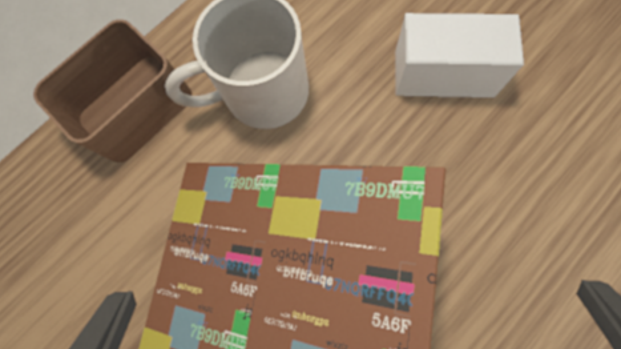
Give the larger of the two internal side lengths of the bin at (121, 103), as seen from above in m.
0.09 meters
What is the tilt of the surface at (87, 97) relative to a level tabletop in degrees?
88 degrees
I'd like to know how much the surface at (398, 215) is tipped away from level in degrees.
29 degrees
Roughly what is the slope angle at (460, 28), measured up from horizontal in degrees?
0 degrees
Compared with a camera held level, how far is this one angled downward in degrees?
77 degrees
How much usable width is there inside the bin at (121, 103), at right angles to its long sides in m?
0.07 meters
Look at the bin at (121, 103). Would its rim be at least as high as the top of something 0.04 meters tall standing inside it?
yes
